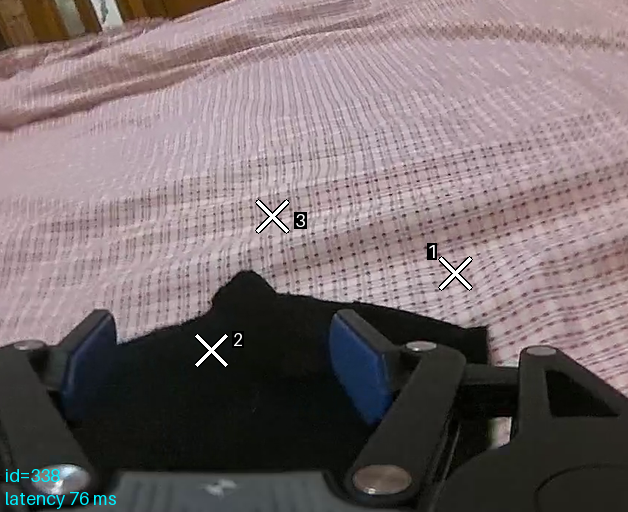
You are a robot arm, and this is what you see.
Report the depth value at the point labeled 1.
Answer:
approx. 272mm
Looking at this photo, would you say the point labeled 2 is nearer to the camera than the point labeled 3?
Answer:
yes
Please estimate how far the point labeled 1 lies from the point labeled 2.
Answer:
approx. 128mm
